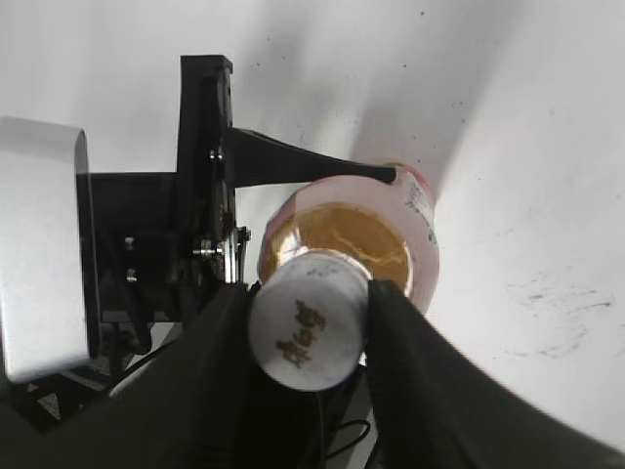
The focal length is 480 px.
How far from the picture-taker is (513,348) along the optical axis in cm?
32.5

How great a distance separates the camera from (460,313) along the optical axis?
327 millimetres

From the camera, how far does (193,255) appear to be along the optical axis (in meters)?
0.190

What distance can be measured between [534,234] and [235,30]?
23.4 centimetres

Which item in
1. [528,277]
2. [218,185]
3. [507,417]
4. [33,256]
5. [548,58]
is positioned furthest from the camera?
[528,277]

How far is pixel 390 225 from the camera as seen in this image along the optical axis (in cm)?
14.9

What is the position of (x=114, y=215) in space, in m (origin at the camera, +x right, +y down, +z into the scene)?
(-0.075, 0.000, 0.181)

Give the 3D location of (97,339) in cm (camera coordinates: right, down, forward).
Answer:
(-6.4, 3.7, 14.3)

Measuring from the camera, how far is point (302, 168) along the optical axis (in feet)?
0.653

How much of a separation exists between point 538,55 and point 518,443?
0.274 meters

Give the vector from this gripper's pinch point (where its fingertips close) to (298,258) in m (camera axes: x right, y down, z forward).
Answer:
(-0.003, -0.015, 0.001)

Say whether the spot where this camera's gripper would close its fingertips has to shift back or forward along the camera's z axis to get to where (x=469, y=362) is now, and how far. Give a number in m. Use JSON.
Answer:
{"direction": "back", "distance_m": 0.039}

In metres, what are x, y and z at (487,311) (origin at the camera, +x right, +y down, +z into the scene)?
(0.116, 0.064, 0.323)

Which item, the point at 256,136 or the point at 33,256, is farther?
the point at 256,136

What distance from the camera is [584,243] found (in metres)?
0.299

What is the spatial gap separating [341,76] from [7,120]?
0.212 metres

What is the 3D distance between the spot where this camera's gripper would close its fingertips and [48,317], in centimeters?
7.3

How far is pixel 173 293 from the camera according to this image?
190mm

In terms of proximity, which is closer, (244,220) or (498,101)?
(498,101)

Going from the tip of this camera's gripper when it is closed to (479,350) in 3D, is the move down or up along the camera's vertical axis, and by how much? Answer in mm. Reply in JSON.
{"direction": "down", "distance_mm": 66}

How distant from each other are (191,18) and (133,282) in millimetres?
213

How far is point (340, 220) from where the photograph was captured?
150mm

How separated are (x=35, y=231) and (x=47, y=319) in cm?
2.5

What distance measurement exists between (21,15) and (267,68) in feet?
0.634

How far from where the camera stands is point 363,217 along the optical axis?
150 millimetres

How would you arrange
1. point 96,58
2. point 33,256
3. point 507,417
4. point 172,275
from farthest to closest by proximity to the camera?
point 96,58
point 172,275
point 33,256
point 507,417

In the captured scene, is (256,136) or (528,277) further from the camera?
(528,277)
